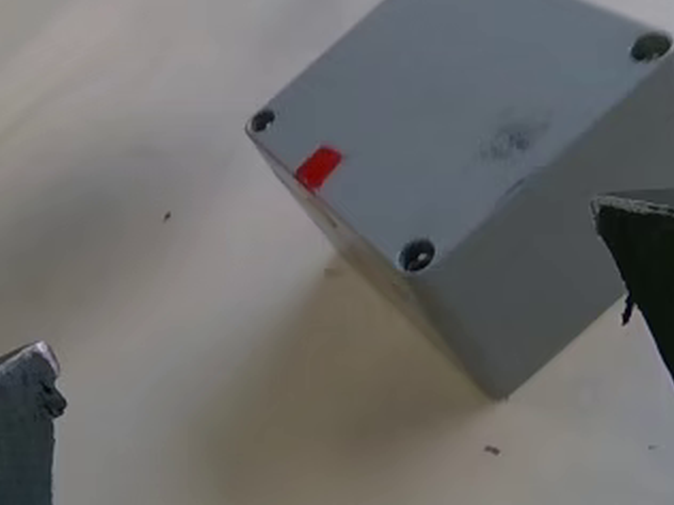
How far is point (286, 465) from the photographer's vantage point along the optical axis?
0.205m

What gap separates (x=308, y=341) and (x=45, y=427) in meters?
0.132

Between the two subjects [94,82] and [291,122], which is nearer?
[291,122]

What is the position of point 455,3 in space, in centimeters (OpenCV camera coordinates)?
(2.8, -6.0, 20.4)

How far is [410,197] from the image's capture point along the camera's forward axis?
0.171 metres

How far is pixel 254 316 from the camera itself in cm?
24.1

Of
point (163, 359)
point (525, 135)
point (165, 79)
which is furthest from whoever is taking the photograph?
point (165, 79)

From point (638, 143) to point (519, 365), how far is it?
2.15 inches

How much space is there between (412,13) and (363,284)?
7.3 centimetres

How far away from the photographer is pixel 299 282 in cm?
24.3

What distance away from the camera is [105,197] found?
1.000 ft

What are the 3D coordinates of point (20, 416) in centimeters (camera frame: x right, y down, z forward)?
(-3.7, 1.9, 9.3)

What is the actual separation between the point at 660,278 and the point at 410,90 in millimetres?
108

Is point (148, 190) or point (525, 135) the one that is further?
point (148, 190)

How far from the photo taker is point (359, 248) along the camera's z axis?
0.619 feet

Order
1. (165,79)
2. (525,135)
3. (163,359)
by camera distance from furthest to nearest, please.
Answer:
(165,79), (163,359), (525,135)

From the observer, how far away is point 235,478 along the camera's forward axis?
0.683 ft

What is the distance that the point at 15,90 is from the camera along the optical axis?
38.5 centimetres

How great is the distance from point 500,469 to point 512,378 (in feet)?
0.069

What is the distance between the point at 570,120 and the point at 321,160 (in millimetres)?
54

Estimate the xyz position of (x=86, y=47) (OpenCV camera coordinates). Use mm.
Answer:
(-118, -97, 385)

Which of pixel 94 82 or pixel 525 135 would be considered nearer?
pixel 525 135

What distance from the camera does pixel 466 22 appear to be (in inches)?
7.80
